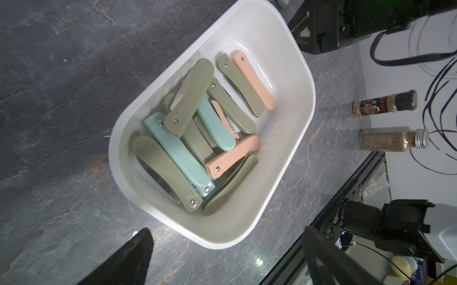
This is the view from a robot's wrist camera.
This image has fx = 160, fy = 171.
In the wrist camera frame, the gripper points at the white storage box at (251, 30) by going up.
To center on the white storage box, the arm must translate right.
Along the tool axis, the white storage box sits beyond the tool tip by 19.2 cm.
